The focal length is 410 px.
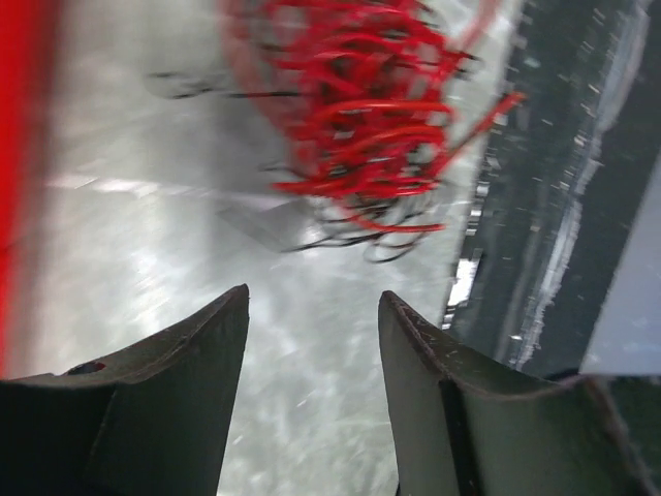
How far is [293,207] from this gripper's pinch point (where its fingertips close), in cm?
7.0

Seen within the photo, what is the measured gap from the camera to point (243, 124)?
0.613 feet

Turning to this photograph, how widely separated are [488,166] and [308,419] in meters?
0.18

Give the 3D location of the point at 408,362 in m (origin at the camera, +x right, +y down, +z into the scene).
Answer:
(0.020, 0.028, 0.100)

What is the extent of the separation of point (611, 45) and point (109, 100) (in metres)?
0.25

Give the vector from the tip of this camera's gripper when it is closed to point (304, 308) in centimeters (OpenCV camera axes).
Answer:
(-0.8, 1.5, 7.6)

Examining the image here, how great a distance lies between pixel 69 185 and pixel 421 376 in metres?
0.17

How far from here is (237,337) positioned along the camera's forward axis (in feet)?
0.46

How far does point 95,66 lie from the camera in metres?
0.17

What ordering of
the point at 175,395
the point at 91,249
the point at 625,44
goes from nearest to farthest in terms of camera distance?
the point at 175,395 < the point at 91,249 < the point at 625,44

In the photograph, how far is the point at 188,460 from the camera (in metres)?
0.09

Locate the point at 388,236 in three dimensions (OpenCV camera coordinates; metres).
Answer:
(0.033, -0.008, 0.223)

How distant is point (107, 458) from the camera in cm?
6.2

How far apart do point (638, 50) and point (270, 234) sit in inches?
8.80

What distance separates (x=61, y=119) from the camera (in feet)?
0.55

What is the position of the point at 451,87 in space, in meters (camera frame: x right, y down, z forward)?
(0.062, -0.083, 0.204)

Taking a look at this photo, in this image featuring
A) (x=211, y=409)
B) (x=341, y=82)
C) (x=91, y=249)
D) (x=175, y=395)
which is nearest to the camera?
(x=175, y=395)

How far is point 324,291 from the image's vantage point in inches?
8.87

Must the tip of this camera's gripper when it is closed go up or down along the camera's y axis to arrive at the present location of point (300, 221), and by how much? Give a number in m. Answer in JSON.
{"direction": "up", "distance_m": 0.033}

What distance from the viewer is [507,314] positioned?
0.26 metres

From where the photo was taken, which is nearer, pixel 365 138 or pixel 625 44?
pixel 365 138

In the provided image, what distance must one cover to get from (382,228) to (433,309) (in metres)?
0.07

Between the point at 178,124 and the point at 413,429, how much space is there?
6.19 inches

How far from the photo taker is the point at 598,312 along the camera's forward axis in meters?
0.28

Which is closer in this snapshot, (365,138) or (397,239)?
(365,138)

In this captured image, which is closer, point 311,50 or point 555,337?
point 311,50

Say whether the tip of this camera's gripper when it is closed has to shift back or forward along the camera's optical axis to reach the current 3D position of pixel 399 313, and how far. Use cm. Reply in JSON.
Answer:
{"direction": "back", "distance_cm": 3.2}
